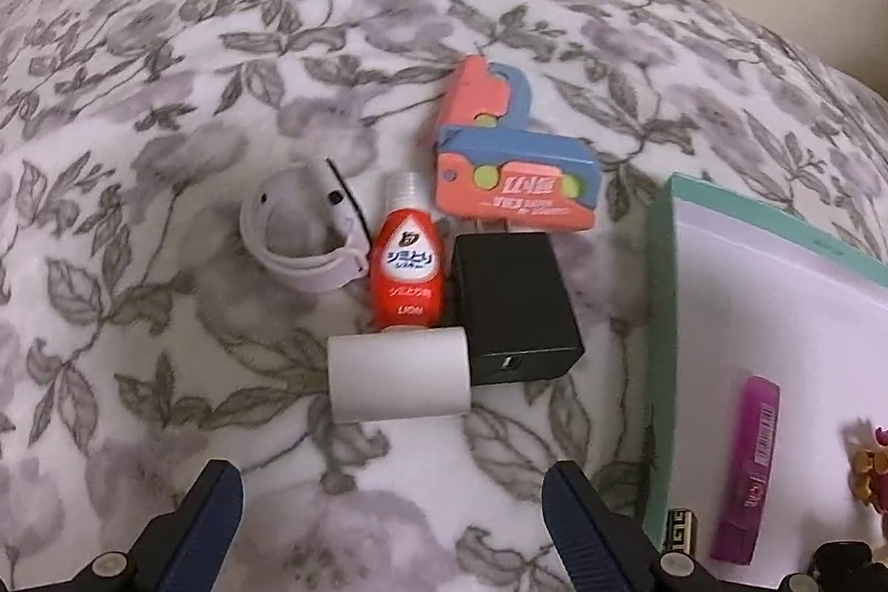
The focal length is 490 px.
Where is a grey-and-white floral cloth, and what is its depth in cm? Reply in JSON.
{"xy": [29, 323], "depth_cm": 19.7}
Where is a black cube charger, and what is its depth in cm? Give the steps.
Position in the image: (510, 302)
Opposite edges: (493, 232), (531, 379)
Apparent size = √((531 − 493)² + (379 − 232)²) = 152 px
Actual size ≈ 5.6 cm
Depth = focal length × actual size ÷ apparent size = 490 × 5.6 ÷ 152 = 18.1 cm
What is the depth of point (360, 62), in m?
0.247
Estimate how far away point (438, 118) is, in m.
0.215
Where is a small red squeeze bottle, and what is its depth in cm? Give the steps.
Position in the image: (406, 263)
Opposite edges: (372, 251), (441, 248)
Apparent size = √((441 − 372)² + (251 − 248)²) = 69 px
Actual size ≈ 2.7 cm
Depth = focal length × actual size ÷ apparent size = 490 × 2.7 ÷ 69 = 19.2 cm
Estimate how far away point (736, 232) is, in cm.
19.5
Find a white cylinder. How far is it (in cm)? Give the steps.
Position in the image: (397, 373)
Opposite edges: (328, 379), (468, 369)
Apparent size = √((468 − 328)² + (379 − 369)²) = 140 px
Actual size ≈ 4.2 cm
Depth = focal length × actual size ÷ apparent size = 490 × 4.2 ÷ 140 = 14.7 cm
